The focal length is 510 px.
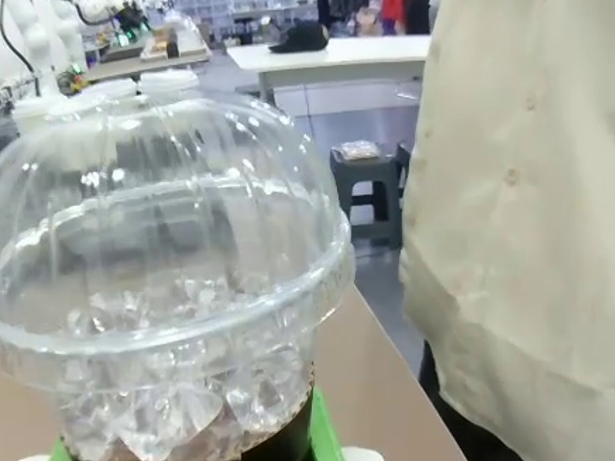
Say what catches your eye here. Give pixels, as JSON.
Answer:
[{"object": "dome-lidded cup", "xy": [171, 330]}]

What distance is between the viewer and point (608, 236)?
27.3cm

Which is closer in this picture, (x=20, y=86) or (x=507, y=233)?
(x=507, y=233)

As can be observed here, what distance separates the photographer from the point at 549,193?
1.041 ft

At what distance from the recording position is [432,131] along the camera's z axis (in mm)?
441

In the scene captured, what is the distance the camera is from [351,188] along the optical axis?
87.35 inches

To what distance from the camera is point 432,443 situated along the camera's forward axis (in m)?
0.338

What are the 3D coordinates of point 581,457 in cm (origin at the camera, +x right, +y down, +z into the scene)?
(20.5, 16.0, 31.1)

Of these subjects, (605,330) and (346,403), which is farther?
(346,403)

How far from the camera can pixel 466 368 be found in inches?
16.60

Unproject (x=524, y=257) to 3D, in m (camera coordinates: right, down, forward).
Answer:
(0.157, 0.018, 0.347)

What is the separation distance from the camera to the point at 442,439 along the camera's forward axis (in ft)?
1.114

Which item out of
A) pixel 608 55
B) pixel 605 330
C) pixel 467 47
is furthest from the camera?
pixel 467 47

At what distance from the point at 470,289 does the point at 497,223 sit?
0.207ft

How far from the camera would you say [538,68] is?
0.311m

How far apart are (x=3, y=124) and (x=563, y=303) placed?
8.154 ft

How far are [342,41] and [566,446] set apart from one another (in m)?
2.178

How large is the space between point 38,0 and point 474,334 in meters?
2.427
